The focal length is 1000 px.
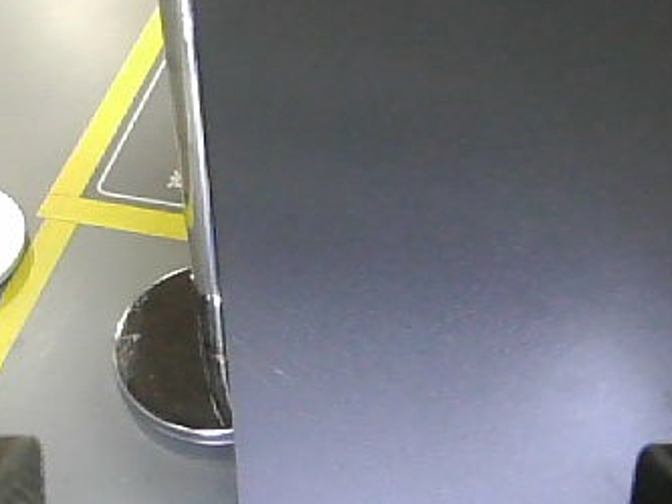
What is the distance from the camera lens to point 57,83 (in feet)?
5.990

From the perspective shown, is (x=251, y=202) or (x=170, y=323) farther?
(x=170, y=323)

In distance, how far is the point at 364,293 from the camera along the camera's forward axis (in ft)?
1.756

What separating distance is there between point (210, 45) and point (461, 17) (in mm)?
137

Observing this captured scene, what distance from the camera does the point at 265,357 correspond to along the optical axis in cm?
63.1

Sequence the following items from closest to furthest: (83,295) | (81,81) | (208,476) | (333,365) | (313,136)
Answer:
(313,136) → (333,365) → (208,476) → (83,295) → (81,81)

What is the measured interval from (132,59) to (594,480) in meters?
1.516

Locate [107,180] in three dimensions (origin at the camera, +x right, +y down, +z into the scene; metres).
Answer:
(-0.378, -0.119, 1.657)

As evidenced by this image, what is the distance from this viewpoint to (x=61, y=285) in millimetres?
1470

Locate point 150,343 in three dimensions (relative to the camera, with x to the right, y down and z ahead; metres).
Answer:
(-0.260, 0.129, 1.395)

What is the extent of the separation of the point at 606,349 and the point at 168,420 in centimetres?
93.5

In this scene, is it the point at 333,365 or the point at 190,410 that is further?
the point at 190,410

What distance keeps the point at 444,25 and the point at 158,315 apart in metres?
1.084

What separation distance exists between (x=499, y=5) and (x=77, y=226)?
4.170 ft

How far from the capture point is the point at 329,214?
506 millimetres

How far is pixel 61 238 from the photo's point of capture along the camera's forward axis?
1.541m

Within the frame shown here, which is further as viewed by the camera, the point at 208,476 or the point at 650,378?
the point at 208,476

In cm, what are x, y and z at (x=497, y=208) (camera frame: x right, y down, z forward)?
(7.1, -1.9, 43.9)

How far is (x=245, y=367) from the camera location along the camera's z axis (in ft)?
2.142

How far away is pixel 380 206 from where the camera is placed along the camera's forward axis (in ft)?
1.583

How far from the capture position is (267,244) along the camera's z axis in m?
0.549

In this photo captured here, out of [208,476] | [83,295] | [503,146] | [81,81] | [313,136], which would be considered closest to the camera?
[503,146]

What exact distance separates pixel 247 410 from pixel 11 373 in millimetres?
791
